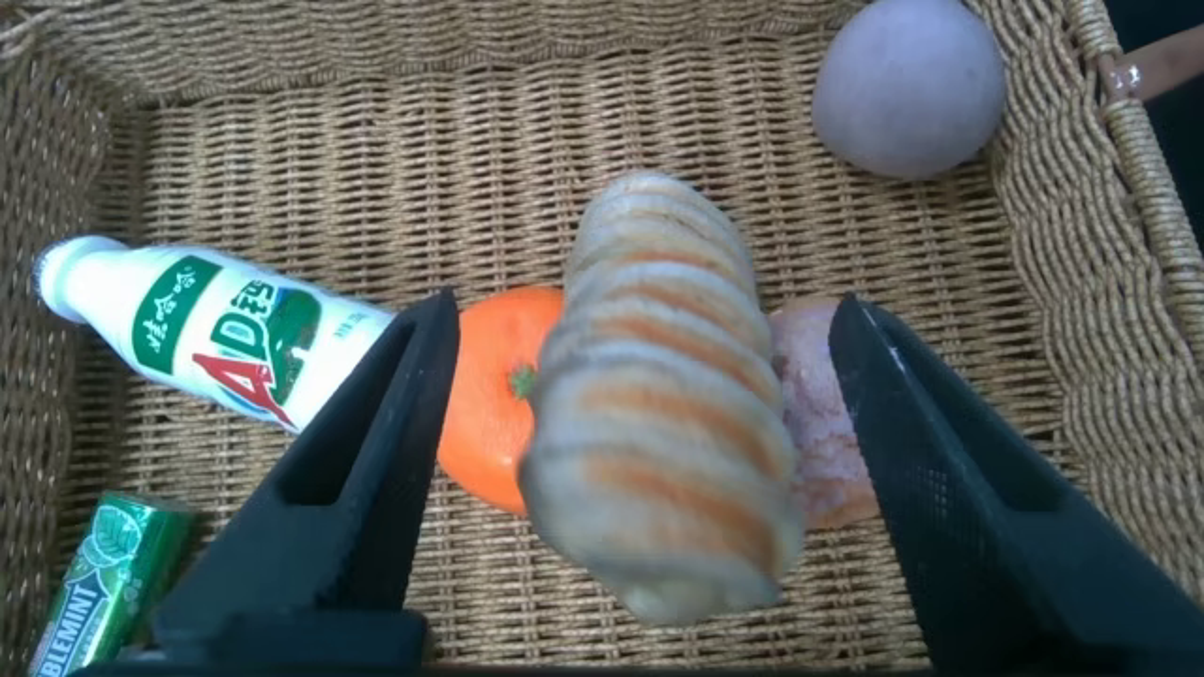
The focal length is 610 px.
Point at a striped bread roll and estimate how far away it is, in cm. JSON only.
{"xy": [663, 469], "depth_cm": 13.3}
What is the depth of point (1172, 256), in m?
0.186
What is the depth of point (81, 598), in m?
0.211
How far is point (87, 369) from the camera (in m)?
0.250
